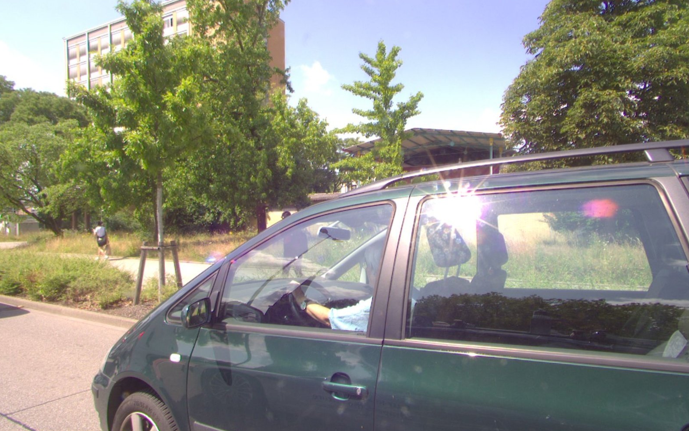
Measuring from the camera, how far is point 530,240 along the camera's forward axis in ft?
4.40

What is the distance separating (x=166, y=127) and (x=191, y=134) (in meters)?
0.60

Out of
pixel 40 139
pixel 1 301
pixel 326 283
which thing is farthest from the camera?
pixel 40 139

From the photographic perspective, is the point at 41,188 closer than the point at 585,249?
No

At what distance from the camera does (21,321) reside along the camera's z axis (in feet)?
24.1

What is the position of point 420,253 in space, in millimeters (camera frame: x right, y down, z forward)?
(289, 140, 1625)

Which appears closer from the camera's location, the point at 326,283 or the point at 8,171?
the point at 326,283

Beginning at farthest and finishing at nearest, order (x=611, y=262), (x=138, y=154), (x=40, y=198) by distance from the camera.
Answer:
(x=40, y=198) → (x=138, y=154) → (x=611, y=262)

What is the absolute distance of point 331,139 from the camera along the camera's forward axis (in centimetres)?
1782

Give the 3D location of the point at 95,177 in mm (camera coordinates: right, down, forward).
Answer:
(-10601, -1546, 18266)

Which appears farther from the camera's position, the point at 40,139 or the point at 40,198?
the point at 40,198

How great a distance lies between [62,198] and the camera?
89.7 feet

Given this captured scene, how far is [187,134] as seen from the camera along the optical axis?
8816mm

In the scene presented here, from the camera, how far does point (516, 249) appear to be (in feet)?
4.79

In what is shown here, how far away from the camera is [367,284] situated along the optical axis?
11.1 ft

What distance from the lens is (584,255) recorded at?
1299 millimetres

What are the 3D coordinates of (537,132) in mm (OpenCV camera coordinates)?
(6526, -2683, 14523)

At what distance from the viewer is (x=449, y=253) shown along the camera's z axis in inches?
64.8

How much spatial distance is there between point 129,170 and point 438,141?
44.8 metres

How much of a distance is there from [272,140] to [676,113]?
16548 millimetres

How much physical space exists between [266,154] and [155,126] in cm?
1145

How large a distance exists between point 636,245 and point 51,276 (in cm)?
1057

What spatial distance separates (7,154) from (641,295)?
35.9 meters
